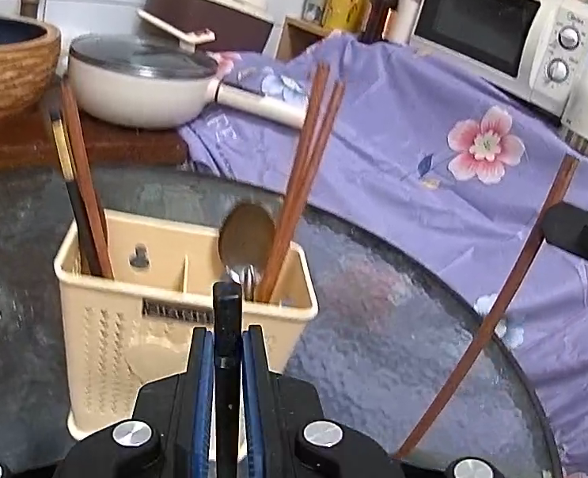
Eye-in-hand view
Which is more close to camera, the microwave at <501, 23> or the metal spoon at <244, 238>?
The metal spoon is closest.
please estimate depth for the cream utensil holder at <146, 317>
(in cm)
24.7 centimeters.
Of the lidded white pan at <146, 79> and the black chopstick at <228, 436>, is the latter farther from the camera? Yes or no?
no
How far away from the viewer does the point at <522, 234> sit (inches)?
The camera is 31.5 inches from the point at <522, 234>.
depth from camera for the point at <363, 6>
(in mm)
I'd estimate 1209 millimeters.
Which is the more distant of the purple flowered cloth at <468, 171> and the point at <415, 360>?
The purple flowered cloth at <468, 171> is the farther one.
